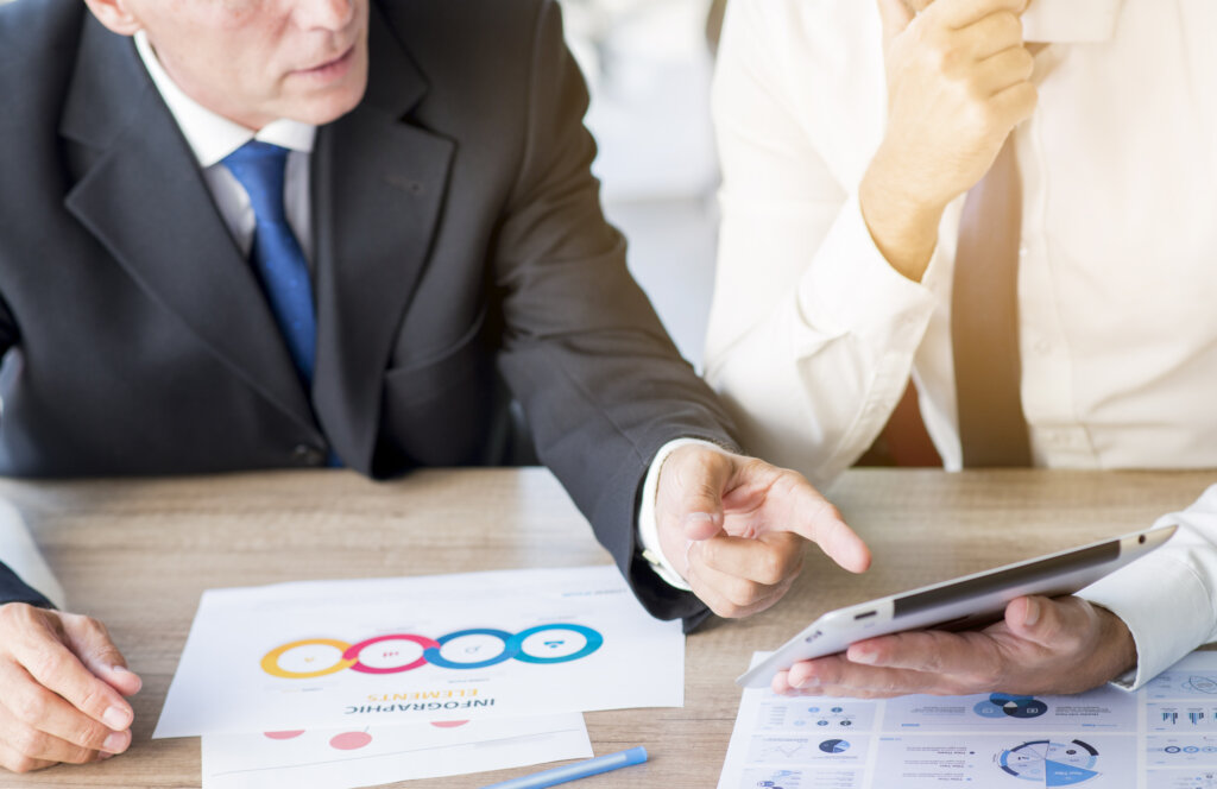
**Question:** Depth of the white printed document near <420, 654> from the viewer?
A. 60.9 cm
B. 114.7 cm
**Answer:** B

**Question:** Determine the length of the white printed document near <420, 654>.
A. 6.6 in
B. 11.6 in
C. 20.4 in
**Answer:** B

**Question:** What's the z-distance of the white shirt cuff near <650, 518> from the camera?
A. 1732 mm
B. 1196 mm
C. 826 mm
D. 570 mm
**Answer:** B

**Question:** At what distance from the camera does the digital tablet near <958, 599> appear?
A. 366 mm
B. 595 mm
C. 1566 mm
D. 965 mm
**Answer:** D

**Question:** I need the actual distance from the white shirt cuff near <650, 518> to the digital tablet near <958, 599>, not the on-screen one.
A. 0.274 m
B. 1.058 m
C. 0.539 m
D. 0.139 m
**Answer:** A

